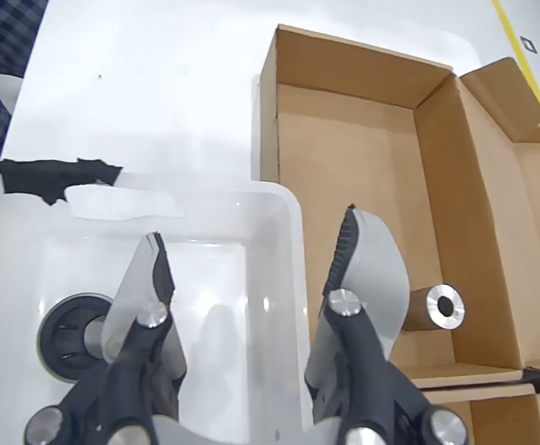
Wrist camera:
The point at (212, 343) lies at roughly 10.3 inches from the camera.
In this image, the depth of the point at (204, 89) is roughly 13.6 inches.
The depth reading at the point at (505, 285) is 11.1 inches.
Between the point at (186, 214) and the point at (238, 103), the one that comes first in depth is the point at (186, 214).
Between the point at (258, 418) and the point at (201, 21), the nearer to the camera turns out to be the point at (258, 418).
